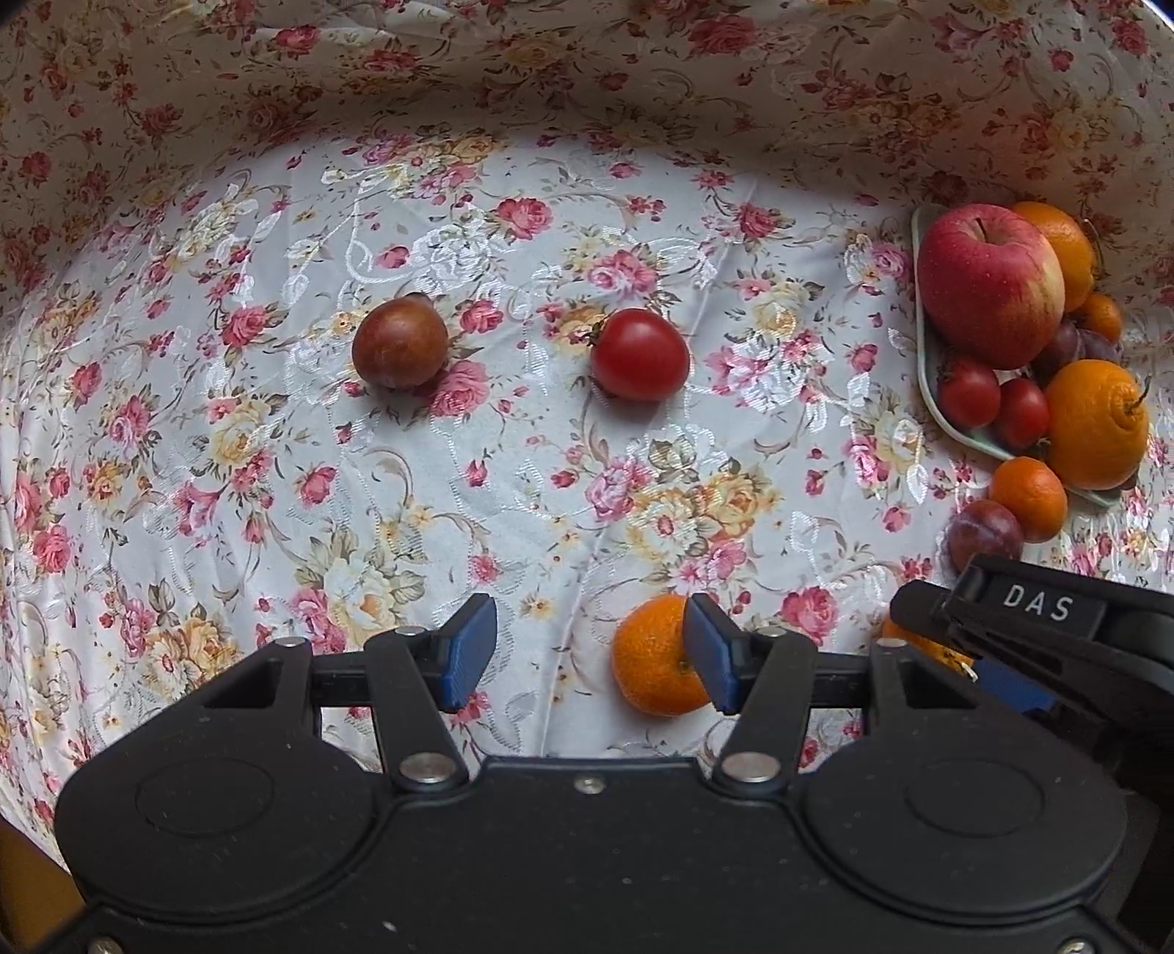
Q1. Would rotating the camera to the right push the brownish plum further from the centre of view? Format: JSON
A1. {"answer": "yes"}

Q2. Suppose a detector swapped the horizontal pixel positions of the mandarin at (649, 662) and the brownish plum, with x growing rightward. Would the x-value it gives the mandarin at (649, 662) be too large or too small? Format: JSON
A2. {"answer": "too small"}

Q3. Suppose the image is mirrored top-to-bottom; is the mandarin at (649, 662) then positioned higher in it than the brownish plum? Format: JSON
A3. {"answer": "yes"}

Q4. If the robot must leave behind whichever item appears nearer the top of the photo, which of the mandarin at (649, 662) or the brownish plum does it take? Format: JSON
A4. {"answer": "the mandarin"}

